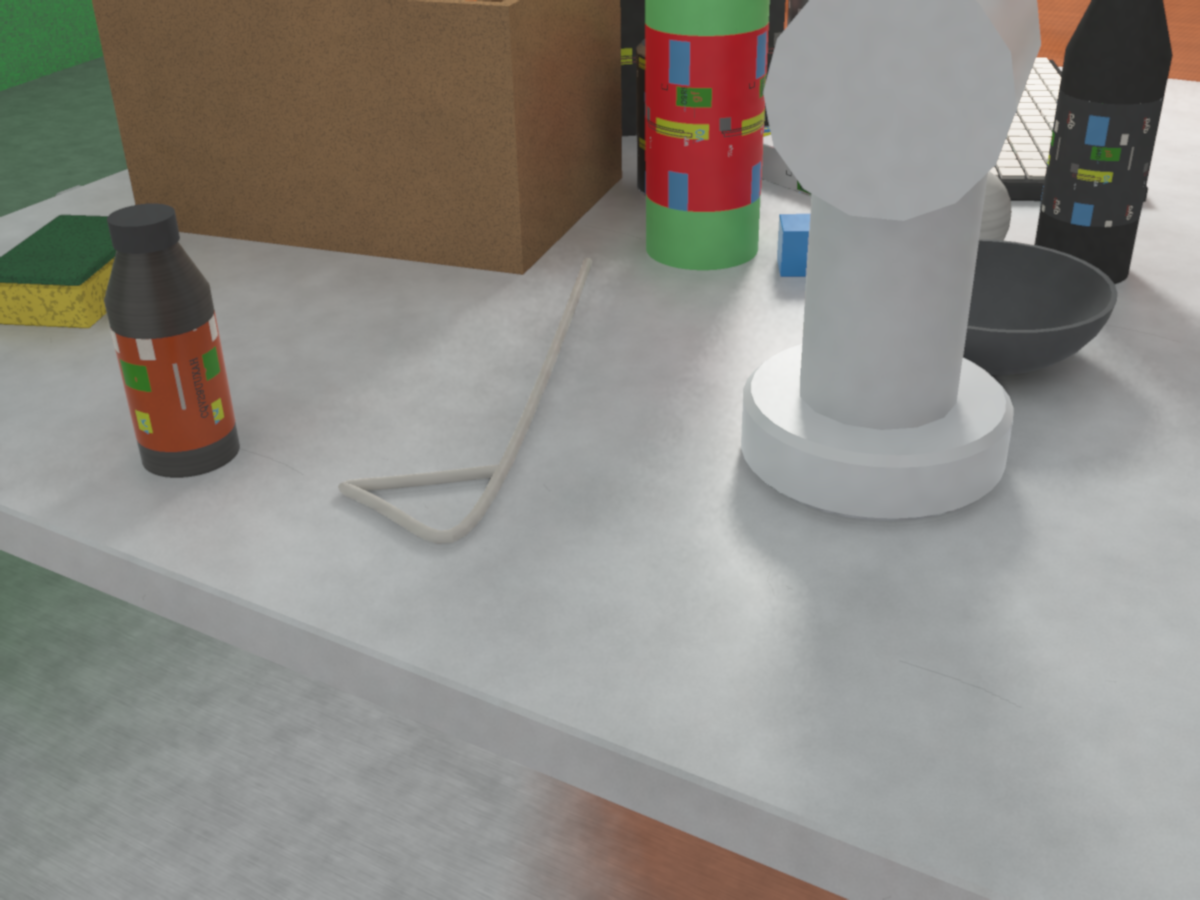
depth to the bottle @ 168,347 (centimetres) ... 60.5
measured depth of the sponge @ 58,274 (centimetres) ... 77.7
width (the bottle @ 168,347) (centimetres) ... 4.7
